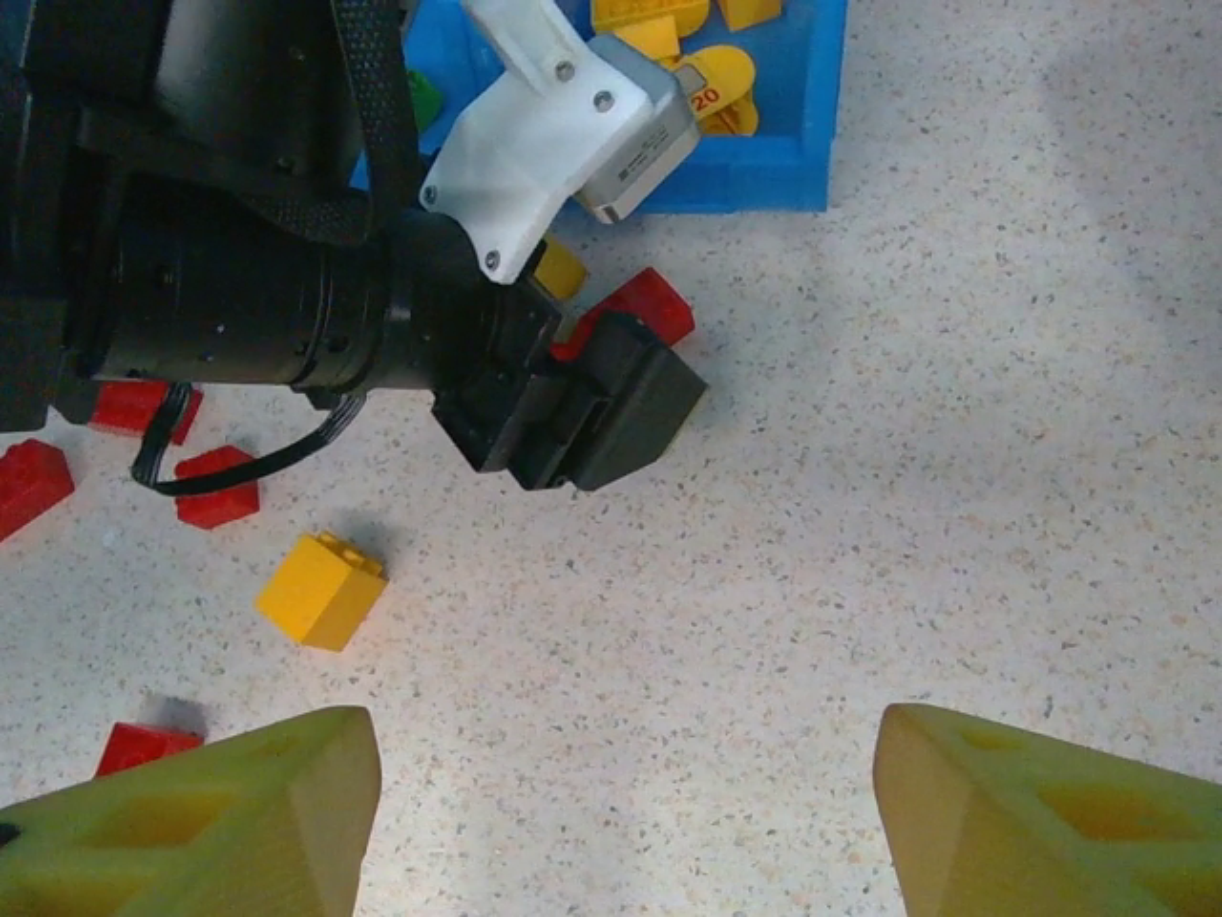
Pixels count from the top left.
> If the image is cropped to the columns between its left edge and the yellow lego at 319,597's center, is the red lego at 35,478's center inside the crop? Answer in JSON.
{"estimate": "yes"}
> Which side, right or left, should the arm veer to deliberately nudge the yellow lego at 319,597? Answer in JSON.
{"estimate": "left"}
> Which way, rightward or leftward in the camera's view, must the red lego at 35,478 be slid to knock into the yellow brick at 655,37? Answer in JSON.
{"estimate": "rightward"}
